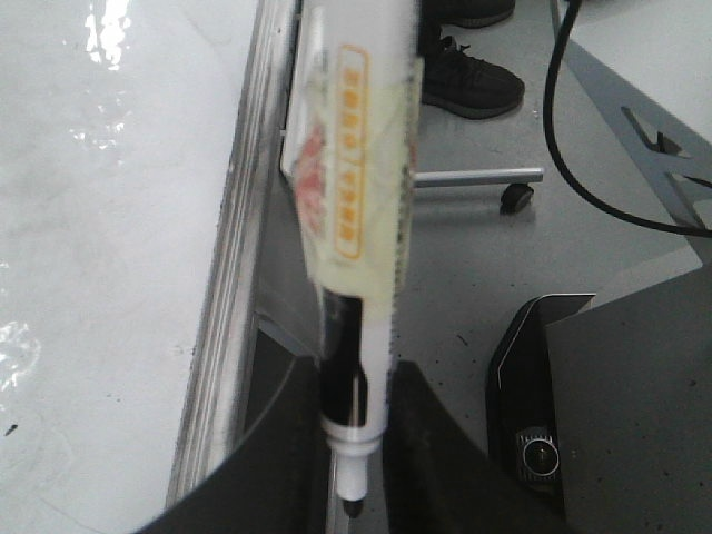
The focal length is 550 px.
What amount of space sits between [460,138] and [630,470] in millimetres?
776

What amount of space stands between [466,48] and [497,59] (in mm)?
78

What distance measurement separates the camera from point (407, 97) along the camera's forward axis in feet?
0.27

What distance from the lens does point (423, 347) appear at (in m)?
1.03

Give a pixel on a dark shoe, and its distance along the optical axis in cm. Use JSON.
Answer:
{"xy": [467, 72], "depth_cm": 120.8}

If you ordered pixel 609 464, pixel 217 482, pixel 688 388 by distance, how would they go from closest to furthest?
pixel 217 482 → pixel 688 388 → pixel 609 464

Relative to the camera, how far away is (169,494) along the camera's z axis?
0.664 feet

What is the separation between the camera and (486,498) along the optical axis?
0.07 metres

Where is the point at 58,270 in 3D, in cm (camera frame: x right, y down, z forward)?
(-11.2, 1.0, 20.8)

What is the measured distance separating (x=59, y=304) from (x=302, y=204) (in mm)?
153

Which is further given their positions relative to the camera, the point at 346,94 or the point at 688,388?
the point at 688,388

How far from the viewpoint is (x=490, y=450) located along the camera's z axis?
93.3cm

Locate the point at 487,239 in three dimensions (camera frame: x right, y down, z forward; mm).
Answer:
(262, -10, 1097)

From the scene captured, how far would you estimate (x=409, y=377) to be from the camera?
104mm

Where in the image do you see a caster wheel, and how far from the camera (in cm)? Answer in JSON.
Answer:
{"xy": [512, 199], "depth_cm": 110.6}

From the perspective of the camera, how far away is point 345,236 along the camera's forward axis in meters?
0.09

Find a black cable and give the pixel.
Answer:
(579, 188)

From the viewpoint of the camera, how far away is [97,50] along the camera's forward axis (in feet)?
0.78

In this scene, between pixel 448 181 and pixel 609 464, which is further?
pixel 448 181

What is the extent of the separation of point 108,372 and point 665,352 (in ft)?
1.68
